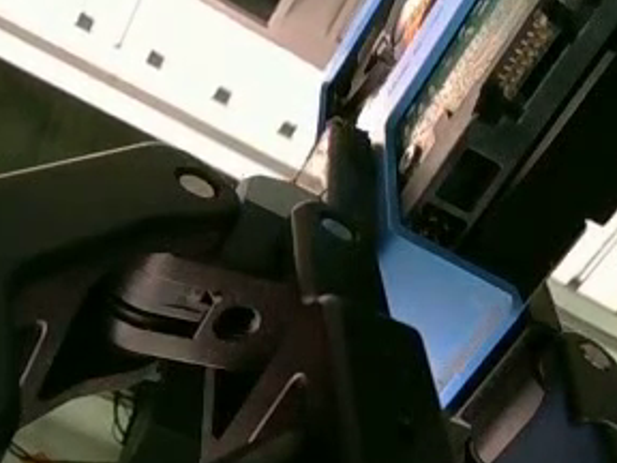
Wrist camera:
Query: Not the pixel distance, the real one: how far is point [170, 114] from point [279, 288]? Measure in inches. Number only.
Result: 15.0
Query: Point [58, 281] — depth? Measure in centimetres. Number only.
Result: 9.1
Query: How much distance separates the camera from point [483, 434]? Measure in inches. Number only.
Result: 5.0
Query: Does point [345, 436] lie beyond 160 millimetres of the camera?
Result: no
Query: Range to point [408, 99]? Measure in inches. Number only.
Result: 6.2
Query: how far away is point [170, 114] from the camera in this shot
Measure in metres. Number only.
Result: 0.478
